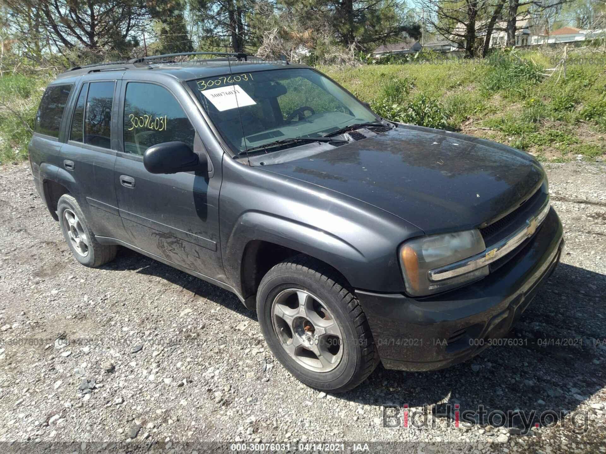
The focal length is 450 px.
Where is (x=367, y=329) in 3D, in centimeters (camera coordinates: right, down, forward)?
(33, 53, 234)

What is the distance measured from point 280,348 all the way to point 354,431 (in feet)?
2.14

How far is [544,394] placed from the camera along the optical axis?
2.51 metres

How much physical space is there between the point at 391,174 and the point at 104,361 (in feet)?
7.73

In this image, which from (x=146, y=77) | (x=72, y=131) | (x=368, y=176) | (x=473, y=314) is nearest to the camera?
(x=473, y=314)

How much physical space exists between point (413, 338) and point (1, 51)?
1792 centimetres

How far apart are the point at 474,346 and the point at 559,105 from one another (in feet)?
20.3

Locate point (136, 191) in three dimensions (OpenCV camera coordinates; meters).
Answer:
(-1.25, -0.27, 3.40)

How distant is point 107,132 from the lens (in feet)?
12.1

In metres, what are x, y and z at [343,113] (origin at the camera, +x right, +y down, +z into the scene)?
(0.32, -0.92, 3.65)

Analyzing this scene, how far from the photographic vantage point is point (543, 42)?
37.0 feet

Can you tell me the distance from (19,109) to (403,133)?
10798 mm

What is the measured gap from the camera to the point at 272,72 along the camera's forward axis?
3604 millimetres

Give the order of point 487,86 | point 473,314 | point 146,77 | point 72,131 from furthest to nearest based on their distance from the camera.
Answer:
1. point 487,86
2. point 72,131
3. point 146,77
4. point 473,314

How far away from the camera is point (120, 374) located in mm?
3049

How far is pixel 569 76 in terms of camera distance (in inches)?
295

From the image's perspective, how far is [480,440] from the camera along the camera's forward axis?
2.30m

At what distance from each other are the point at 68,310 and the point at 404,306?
10.1 feet

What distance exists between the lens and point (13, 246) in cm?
540

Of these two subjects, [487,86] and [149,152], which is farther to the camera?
[487,86]

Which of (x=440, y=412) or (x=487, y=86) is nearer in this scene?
(x=440, y=412)

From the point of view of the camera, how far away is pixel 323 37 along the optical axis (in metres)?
14.9

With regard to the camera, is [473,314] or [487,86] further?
[487,86]
